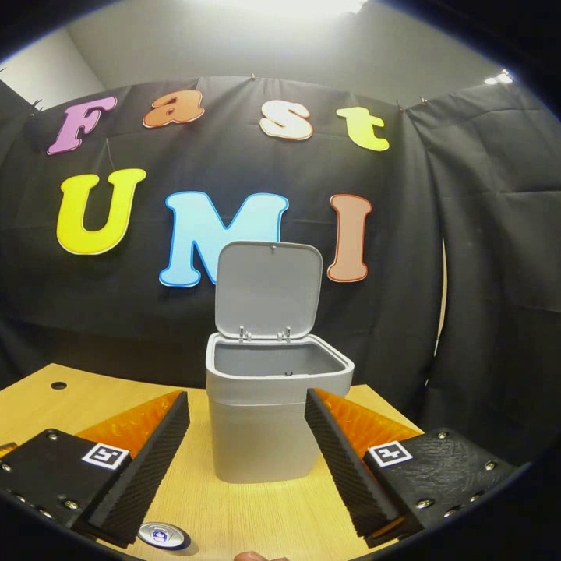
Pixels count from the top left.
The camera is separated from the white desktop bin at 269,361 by 18.3 in.
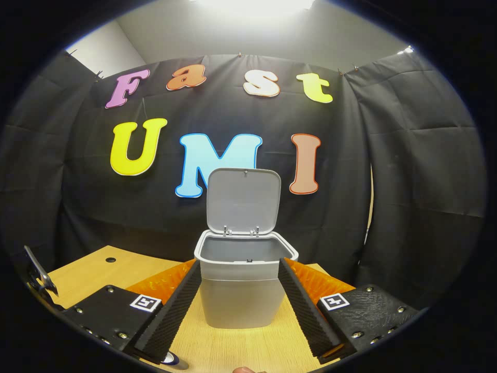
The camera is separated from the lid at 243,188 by 16.7 in.
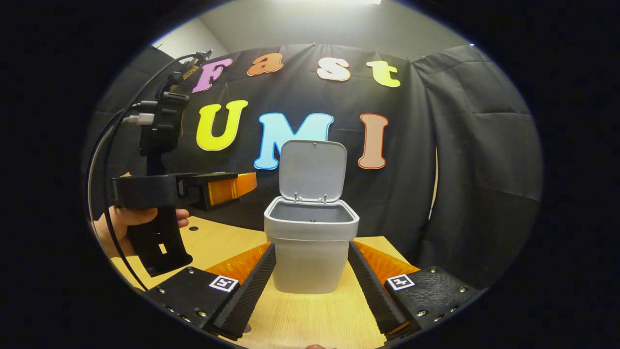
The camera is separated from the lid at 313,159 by 17.3 in.
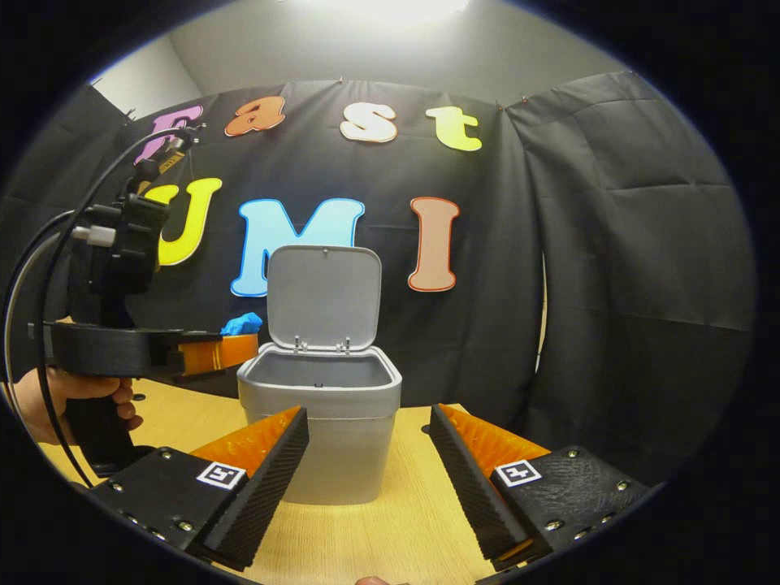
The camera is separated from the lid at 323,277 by 16.7 in.
